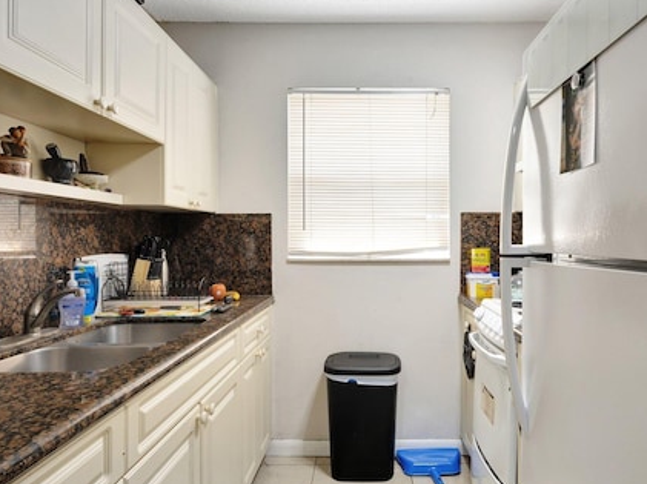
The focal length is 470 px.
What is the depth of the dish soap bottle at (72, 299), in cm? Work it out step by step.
Endpoints: (71, 269), (71, 328)
Actual size ≈ 22.6 cm
Size in the image = 328 - 269 = 59 px
Depth = focal length · actual size / size in the image = 470 · 22.6 / 59 = 180.0 cm
